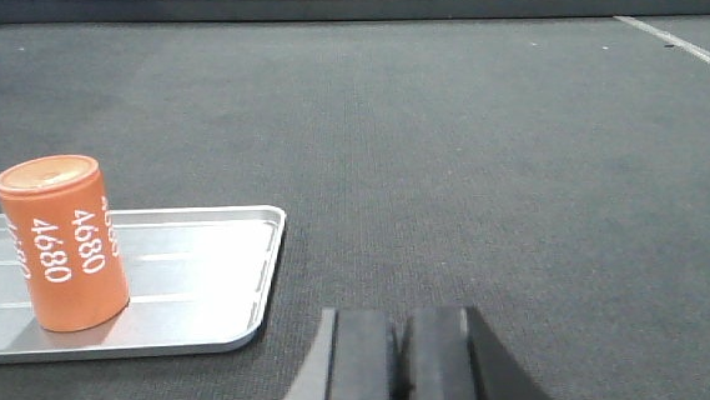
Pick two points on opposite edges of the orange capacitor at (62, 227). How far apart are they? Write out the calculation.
True size: about 8.9 cm
Edge pixels: (41, 158), (93, 325)
Size in the image = sqrt((93 - 41)^2 + (325 - 158)^2) = 175 px
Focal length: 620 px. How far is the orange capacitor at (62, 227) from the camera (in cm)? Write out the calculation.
Distance = focal length * true size / size in the image = 620 * 8.9 / 175 = 31.5 cm
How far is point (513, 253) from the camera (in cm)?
39.0
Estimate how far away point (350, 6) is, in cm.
98.8
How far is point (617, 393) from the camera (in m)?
0.286
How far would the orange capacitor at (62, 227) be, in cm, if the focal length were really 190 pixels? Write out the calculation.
Distance = focal length * true size / size in the image = 190 * 8.9 / 175 = 9.7 cm
